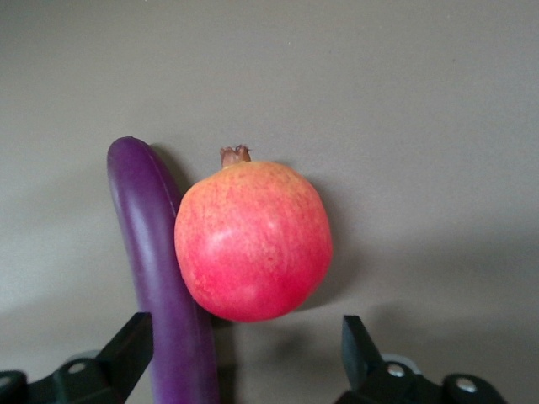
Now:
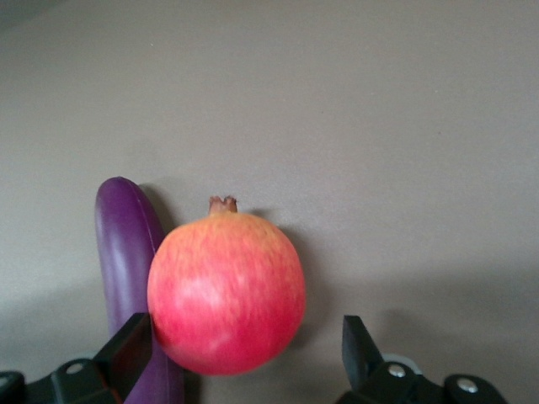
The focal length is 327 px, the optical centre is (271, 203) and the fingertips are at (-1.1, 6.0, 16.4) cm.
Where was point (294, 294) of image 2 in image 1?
[324, 234]
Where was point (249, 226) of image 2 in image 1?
[271, 173]
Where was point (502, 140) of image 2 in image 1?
[520, 60]
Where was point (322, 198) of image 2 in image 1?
[336, 139]
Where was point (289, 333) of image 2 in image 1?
[324, 274]
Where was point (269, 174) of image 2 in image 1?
[279, 121]
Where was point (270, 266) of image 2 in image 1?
[299, 210]
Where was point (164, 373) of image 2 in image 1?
[195, 328]
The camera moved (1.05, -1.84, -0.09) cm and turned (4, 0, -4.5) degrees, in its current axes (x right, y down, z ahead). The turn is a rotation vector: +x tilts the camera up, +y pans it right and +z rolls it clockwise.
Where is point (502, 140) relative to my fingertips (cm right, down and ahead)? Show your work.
Match in image 1: (520, 60)
Lens distortion: small
Corrected for the turn = (520, 60) rotated by (-4, 0, 4.5) degrees = (523, 106)
Parallax in y = 106 − 140 = -34 px
Pixels from centre = 106 − 203 = -97 px
Depth = (focal length × move down − pixels from centre × move ahead) ÷ parallax = (327 × (-1.84) − (-97) × (-0.09)) ÷ (-34) = (-601.68 − 8.73) ÷ (-34) = -610.41 ÷ (-34) = 18.0 cm
Right of the camera ≈ 12.9 cm
Down from the camera ≈ -3.5 cm
From the fingertips = (right, down, depth) − fingertips = (12.9, -3.5, 18.0) − (-1.1, 6.0, 16.4) = (14.0, -9.5, 1.6) cm
Between the fingers? no
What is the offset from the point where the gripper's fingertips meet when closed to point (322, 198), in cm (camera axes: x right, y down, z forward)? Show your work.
Match in image 1: (336, 139)
Lens distortion: small
Corrected for the turn = (336, 139) rotated by (-4, 0, 4.5) degrees = (339, 168)
Parallax in y = 168 − 198 = -30 px
Pixels from centre = 168 − 203 = -35 px
Depth = (focal length × move down − pixels from centre × move ahead) ÷ parallax = (327 × (-1.84) − (-35) × (-0.09)) ÷ (-30) = (-601.68 − 3.15) ÷ (-30) = -604.83 ÷ (-30) = 20.2 cm
Right of the camera = (x − centre x) × depth ÷ focal length = (322 − 271) × 20.2 ÷ 327 = 3.2 cm
Down from the camera = (y − centre y) × depth ÷ focal length = (198 − 203) × 20.2 ÷ 327 = -0.3 cm
From the fingertips = (right, down, depth) − fingertips = (3.2, -0.3, 20.2) − (-1.1, 6.0, 16.4) = (4.3, -6.3, 3.8) cm
Between the fingers? no
